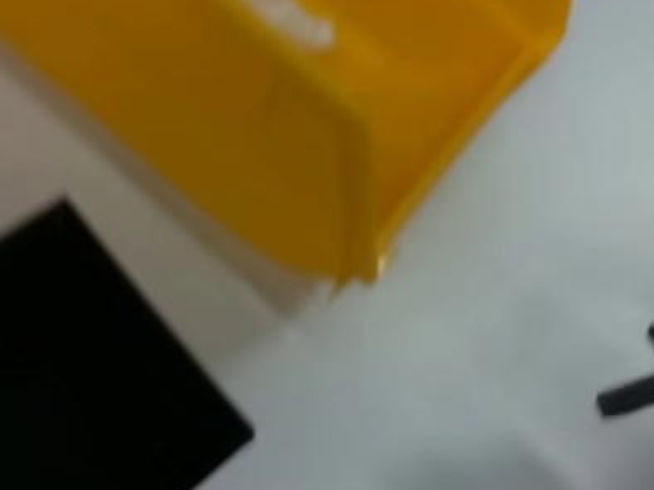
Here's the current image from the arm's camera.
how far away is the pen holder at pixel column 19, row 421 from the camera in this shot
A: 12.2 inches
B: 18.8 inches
A
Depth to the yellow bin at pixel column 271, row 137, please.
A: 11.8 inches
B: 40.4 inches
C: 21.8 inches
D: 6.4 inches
A
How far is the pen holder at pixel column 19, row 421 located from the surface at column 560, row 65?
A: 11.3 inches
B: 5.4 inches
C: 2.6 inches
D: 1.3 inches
A
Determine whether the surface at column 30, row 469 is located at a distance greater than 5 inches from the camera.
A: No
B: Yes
B
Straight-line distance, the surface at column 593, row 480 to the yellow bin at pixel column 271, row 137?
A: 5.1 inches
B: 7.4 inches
B
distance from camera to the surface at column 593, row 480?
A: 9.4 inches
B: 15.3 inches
B
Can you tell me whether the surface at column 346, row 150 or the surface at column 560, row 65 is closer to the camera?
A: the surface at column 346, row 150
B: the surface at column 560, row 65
A
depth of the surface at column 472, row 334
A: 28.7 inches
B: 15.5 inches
B
